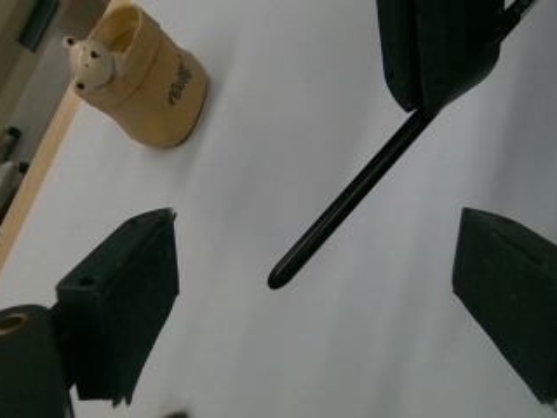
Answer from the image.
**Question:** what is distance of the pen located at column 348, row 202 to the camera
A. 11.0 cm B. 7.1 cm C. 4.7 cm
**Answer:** A.

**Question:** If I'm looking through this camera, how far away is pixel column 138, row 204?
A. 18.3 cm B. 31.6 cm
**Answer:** B.

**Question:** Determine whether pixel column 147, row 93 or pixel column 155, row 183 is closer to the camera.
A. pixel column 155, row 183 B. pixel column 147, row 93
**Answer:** B.

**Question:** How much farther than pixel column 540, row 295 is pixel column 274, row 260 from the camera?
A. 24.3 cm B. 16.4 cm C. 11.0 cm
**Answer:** B.

